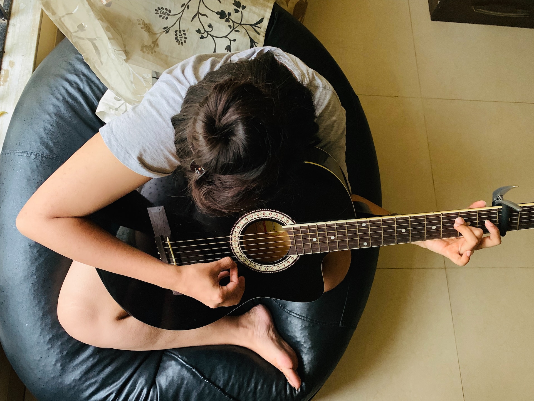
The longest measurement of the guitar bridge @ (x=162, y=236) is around 19 centimeters.
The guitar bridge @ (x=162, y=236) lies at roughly 105 centimeters from the camera.
